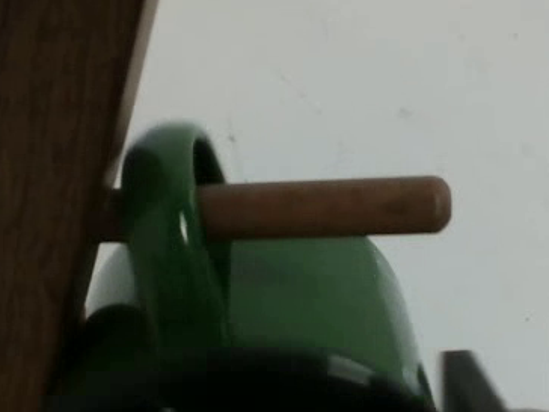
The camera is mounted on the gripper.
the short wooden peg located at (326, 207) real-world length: 4.5cm
